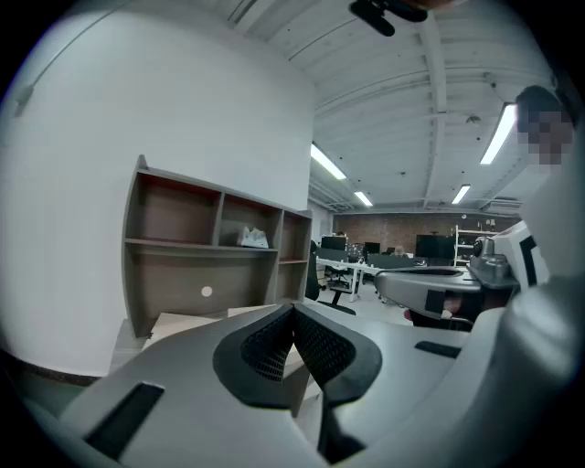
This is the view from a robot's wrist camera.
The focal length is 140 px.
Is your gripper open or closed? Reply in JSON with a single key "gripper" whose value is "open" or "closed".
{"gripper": "closed"}
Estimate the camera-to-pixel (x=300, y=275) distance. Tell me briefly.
It's about 35.0 inches away.
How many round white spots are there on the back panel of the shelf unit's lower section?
Just one.
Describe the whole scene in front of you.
I'm in an office-like room with a plain white wall on the left and a white ceiling fitted with bright strip lights. A greyish shelf unit with open compartments stands against the wall, and desks with monitors and a dark chair are in the background. My grey gripper fills the foreground, with another piece of robotic equipment and a person whose face is blurred on the right.
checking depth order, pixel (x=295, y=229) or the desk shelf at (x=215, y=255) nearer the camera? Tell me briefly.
Should be the desk shelf at (x=215, y=255).
